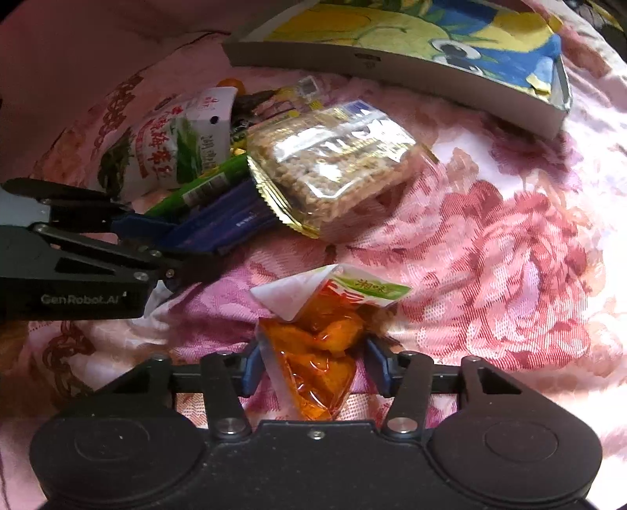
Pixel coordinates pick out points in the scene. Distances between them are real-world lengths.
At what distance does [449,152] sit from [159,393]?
215 millimetres

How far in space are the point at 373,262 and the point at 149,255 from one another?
123 mm

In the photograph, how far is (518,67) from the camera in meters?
0.194

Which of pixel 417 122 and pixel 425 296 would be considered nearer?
pixel 425 296

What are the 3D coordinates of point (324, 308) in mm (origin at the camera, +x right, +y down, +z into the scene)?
(4, 19, 144)

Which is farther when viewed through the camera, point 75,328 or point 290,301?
point 75,328

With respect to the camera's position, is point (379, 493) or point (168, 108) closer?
point (379, 493)

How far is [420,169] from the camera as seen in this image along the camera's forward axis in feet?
0.591

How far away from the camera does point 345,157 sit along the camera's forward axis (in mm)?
161

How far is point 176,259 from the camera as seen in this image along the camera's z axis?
0.463 feet

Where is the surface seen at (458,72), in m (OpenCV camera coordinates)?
(0.105, -0.147, 0.161)

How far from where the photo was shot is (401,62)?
0.596ft

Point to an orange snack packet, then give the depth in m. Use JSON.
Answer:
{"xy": [318, 353], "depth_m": 0.139}

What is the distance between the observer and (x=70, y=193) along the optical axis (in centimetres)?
13.5

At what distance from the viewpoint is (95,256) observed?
0.321ft

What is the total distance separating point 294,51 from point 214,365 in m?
0.278

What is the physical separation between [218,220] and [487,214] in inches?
6.96

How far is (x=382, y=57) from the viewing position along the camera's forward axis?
0.608 feet
